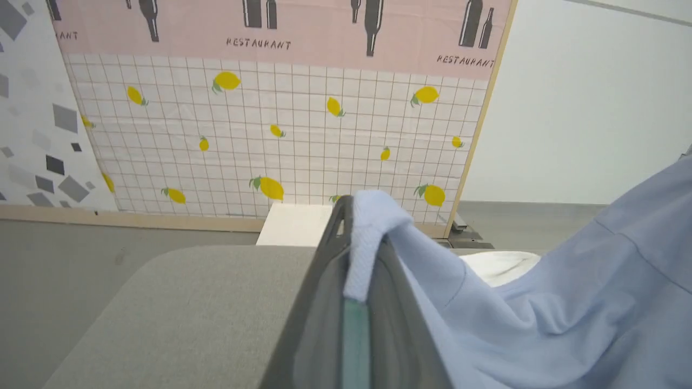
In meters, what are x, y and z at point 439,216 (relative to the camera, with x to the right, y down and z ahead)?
(0.365, 0.124, 1.011)

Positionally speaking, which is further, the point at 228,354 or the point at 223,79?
the point at 223,79

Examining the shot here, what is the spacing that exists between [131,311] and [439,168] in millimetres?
872

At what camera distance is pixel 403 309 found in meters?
0.061

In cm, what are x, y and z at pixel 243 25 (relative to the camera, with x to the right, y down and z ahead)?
(-26.7, -42.2, 68.6)

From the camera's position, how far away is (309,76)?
2.485ft

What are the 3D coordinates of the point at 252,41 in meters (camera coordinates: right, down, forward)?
(-0.249, -0.389, 0.705)

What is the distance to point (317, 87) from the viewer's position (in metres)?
0.772

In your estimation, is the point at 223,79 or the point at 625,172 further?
the point at 625,172

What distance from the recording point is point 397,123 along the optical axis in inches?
32.89

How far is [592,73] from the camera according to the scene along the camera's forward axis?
0.949 metres

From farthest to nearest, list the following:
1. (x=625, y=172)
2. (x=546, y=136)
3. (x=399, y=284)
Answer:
(x=625, y=172) → (x=546, y=136) → (x=399, y=284)

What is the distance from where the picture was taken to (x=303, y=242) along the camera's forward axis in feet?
2.576

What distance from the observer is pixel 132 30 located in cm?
67.5

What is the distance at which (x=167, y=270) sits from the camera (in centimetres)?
40.3

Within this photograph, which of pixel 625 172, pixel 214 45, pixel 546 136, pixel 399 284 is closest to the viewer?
pixel 399 284

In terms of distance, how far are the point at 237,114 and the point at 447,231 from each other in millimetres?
875

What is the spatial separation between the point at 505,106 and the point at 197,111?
3.565 feet

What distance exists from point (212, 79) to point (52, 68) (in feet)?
1.525

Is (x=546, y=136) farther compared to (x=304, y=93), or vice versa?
(x=546, y=136)

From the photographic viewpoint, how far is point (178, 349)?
0.287 metres

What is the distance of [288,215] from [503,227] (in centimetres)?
95.0

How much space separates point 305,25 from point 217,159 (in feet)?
1.616
